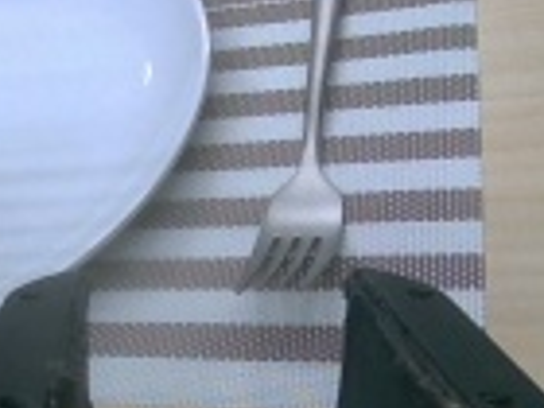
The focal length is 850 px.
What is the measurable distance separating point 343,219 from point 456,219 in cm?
3.1

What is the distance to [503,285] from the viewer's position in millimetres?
231

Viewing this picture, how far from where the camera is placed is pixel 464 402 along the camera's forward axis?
0.239 ft

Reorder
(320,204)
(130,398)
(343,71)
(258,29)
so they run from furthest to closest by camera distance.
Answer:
(258,29), (343,71), (320,204), (130,398)

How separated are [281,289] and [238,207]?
0.034 m

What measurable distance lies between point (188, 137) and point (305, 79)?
52mm

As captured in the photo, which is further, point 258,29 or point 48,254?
point 258,29

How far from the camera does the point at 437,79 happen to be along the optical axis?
0.925 feet

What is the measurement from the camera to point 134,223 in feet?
0.876

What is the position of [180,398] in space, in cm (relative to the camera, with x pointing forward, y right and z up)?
(22.6, -2.5, -5.3)

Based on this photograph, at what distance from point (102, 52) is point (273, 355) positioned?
146 mm

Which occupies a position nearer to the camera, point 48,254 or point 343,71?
point 48,254

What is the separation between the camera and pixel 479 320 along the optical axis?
0.226 meters

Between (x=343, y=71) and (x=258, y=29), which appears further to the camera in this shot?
(x=258, y=29)

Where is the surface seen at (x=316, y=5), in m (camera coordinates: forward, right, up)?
(0.310, 0.014, 0.069)

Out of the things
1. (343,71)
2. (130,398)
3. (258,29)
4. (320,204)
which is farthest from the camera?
(258,29)

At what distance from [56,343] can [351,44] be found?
229mm

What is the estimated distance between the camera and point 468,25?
0.294m

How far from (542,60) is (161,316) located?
0.141 metres

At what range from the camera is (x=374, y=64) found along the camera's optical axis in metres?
0.291

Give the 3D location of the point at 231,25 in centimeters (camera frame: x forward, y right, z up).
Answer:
(31.9, -1.6, 6.5)

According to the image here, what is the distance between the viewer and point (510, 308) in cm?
22.7

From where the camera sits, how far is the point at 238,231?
25.8cm
